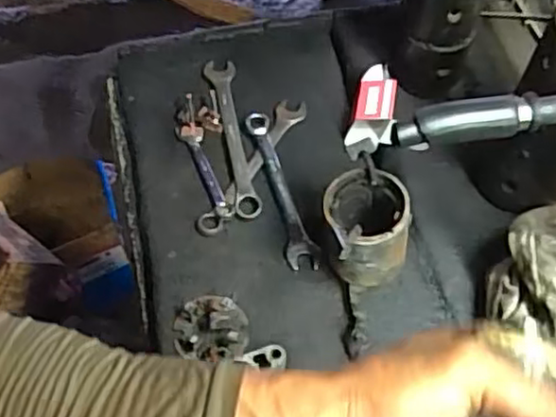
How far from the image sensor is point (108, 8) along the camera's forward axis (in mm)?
2576

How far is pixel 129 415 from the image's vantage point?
0.32 metres

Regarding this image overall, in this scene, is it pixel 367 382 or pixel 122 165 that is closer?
pixel 367 382

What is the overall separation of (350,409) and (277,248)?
414 mm

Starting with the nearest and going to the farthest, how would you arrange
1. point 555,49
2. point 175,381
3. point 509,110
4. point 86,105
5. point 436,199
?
point 175,381 < point 509,110 < point 555,49 < point 436,199 < point 86,105

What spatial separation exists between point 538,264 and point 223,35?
1.616 feet

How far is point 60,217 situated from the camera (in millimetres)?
1744

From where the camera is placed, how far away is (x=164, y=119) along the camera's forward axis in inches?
31.67

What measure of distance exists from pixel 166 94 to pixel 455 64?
0.34m

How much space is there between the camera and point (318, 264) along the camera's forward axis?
69.6cm

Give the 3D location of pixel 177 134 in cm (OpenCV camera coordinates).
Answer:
(-12.0, -8.8, 78.7)

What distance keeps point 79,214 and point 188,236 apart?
3.688 ft

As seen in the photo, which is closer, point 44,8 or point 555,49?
point 555,49

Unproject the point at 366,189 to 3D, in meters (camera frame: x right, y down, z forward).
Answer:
(0.082, -0.018, 0.624)

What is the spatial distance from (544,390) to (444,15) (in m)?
0.49

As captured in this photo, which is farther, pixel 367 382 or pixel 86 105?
pixel 86 105

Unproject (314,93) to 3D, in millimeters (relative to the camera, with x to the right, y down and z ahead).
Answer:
(45, -145, 837)

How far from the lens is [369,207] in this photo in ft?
2.08

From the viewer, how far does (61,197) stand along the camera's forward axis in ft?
5.67

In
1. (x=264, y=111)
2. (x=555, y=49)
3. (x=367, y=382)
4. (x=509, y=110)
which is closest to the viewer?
(x=367, y=382)

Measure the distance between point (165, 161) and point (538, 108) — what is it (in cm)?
42.9

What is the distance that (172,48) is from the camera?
867mm

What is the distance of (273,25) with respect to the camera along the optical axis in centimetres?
87.5
